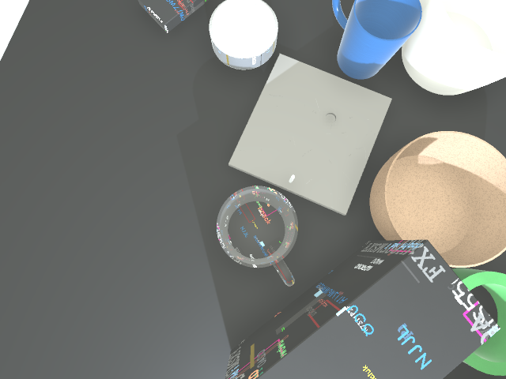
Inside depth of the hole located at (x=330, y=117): 0.4cm
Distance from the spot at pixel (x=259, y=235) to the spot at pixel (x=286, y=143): 11.7cm
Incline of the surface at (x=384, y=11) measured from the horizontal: 86 deg
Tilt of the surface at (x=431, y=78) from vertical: 11 deg
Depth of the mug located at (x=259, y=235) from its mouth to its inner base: 8.6cm
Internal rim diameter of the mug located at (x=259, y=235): 7.1cm
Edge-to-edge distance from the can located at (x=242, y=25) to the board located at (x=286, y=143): 0.9cm
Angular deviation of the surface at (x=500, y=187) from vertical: 3 deg
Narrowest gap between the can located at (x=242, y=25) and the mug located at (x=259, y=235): 16.8cm
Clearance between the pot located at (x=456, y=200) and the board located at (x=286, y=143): 1.5cm
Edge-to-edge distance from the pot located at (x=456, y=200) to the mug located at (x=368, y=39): 9.9cm
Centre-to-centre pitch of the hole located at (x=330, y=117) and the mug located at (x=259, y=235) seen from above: 16.6cm
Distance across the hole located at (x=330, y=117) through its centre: 1.4cm
